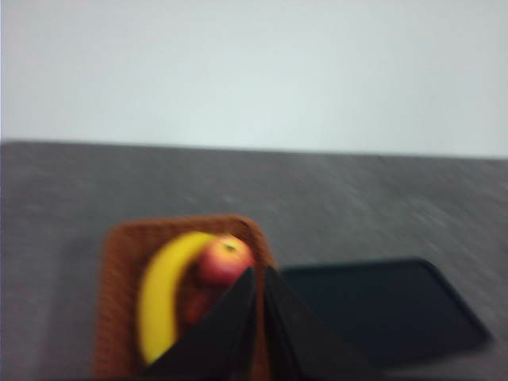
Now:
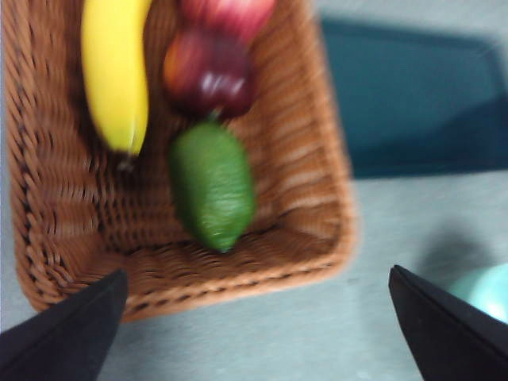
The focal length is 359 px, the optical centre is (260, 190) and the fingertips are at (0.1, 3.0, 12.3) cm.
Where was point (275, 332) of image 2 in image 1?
out of view
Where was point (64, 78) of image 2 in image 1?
[126, 335]
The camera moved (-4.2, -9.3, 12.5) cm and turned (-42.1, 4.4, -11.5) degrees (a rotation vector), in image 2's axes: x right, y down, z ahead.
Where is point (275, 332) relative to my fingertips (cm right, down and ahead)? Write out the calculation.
Same point in image 1: out of view, so can't triangulate
Estimated depth ~ 27.4 cm
Right of the camera = (x - centre x) * depth / focal length = (275 - 260) * 27.4 / 359 = 1.1 cm
Down from the camera = (y - centre y) * depth / focal length = (332 - 190) * 27.4 / 359 = 10.8 cm
Offset = (right, down, depth) - fingertips = (1.1, 10.8, 27.4) - (0.1, 3.0, 12.3) = (1.0, 7.8, 15.1) cm
Between the fingers? no
